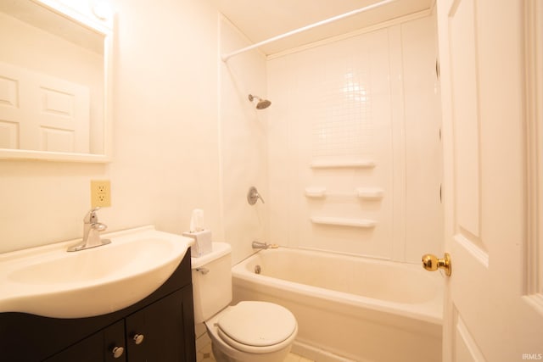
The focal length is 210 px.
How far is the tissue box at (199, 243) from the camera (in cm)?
111.6
